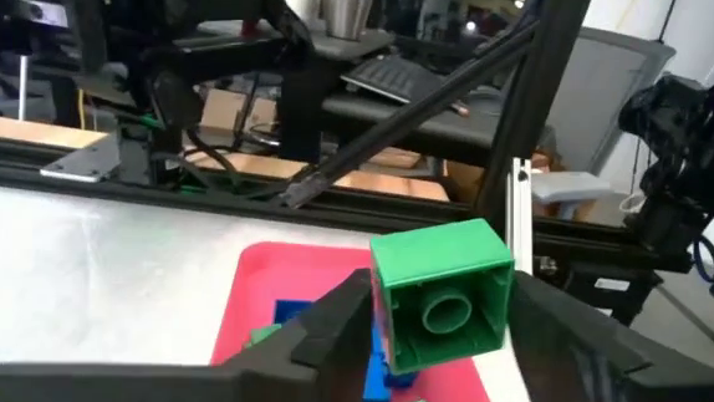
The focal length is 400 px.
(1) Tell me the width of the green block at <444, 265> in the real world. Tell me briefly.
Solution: To fit around the green block at <444, 265>, the fingers should spread 3.1 cm.
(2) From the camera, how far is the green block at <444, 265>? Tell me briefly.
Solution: The range from the camera to the green block at <444, 265> is 9.4 cm.
